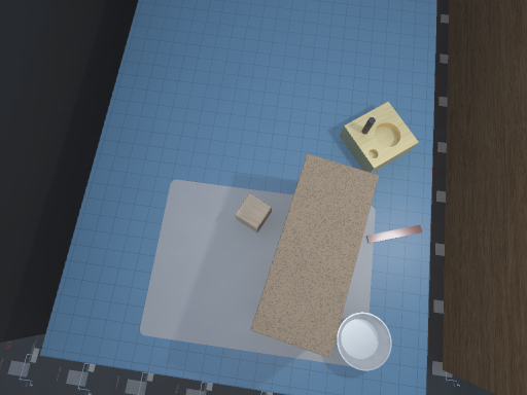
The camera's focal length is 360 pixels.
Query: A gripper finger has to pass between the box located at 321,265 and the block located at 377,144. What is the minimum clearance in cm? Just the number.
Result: 4.7
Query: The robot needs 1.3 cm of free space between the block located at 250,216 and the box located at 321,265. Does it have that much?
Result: yep
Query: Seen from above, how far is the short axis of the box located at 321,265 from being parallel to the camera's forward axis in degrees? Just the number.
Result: 72
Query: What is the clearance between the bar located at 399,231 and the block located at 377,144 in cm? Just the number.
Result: 10.0
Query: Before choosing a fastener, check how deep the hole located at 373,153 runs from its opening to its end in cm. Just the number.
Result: 1.2
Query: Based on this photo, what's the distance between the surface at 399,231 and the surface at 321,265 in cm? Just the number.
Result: 20.8
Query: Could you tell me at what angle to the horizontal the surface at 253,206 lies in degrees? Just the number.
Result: 0
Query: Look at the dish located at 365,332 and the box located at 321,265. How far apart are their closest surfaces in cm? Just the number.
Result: 2.1
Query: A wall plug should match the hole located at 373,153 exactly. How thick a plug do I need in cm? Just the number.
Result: 1.6
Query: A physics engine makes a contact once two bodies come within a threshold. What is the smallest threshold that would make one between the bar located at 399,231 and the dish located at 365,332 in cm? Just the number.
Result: 11.2
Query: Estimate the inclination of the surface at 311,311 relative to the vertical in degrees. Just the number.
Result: 90
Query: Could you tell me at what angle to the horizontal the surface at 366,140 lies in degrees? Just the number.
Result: 0
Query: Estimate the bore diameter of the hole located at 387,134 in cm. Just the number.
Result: 4.4
